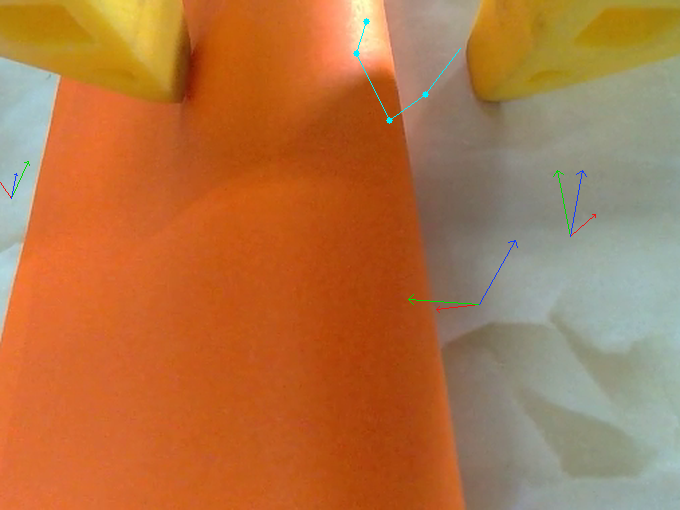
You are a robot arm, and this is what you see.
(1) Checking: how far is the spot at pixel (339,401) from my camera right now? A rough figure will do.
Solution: Around 7 cm
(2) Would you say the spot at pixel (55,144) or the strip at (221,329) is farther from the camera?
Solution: The spot at pixel (55,144)
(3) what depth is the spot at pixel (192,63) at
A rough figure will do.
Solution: Around 11 cm
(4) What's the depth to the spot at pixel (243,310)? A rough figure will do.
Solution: Around 8 cm
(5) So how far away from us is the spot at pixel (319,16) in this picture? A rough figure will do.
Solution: Around 10 cm
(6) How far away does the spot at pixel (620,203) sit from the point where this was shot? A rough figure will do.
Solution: Around 7 cm
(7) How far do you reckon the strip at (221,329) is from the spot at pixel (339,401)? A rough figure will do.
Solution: Around 2 cm
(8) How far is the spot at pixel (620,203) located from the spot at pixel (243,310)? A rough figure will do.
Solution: Around 6 cm
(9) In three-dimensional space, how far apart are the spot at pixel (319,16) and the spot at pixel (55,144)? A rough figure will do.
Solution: Around 7 cm
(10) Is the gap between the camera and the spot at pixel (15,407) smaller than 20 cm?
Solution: Yes
